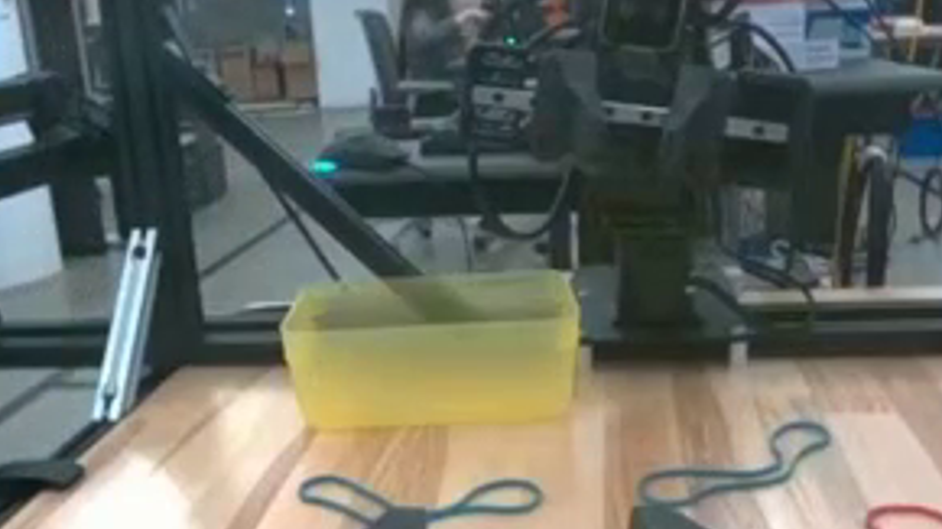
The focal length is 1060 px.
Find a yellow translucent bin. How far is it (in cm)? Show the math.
Position in the image: (443, 348)
Endpoints: (287, 357), (576, 344)
Span in the image = sqrt((576 - 287)^2 + (357 - 344)^2) = 289 px
True span ≈ 17.6 cm
Depth = focal length * true span / span in the image = 1060 * 17.6 / 289 = 64.6 cm
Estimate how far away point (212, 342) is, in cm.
81.1
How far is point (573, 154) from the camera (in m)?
0.545
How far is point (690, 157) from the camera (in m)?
0.547
